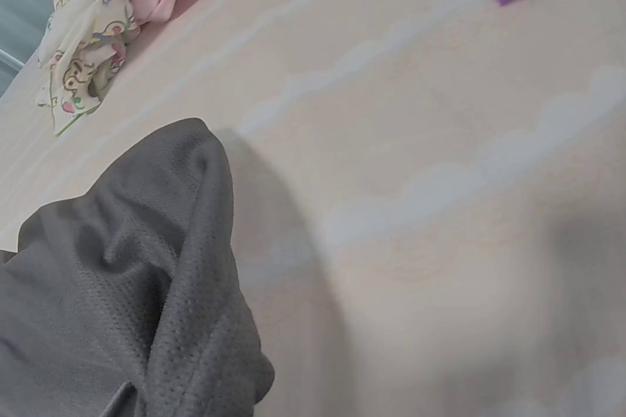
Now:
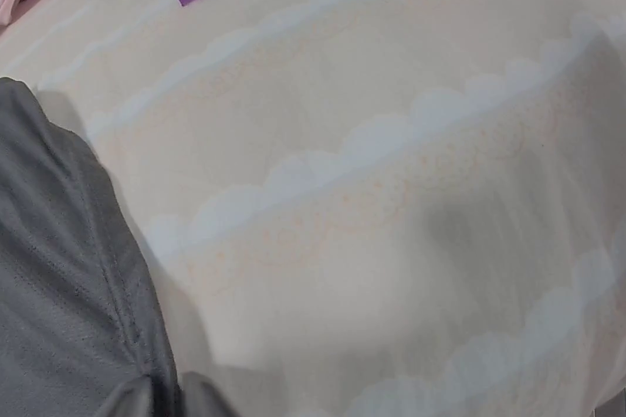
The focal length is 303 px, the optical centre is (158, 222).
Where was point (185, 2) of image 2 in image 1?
out of view
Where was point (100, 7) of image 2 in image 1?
out of view
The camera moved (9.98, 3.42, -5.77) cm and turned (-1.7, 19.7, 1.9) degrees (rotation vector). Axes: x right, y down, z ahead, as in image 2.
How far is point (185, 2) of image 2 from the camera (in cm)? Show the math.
Match in image 1: out of view, so can't triangulate
Depth by eye ≈ 16.3 cm
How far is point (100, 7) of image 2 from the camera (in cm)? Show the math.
Match in image 1: out of view, so can't triangulate
Depth by eye ≈ 21.6 cm
